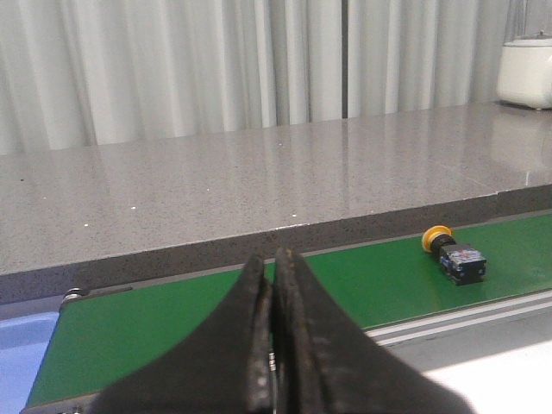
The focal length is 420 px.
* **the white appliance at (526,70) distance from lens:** 115 cm
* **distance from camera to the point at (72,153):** 104 cm
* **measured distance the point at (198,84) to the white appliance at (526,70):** 88 cm
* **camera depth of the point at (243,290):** 10 cm
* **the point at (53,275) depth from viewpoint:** 52 cm
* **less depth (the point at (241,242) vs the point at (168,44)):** the point at (241,242)
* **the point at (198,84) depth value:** 113 cm
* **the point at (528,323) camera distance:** 50 cm
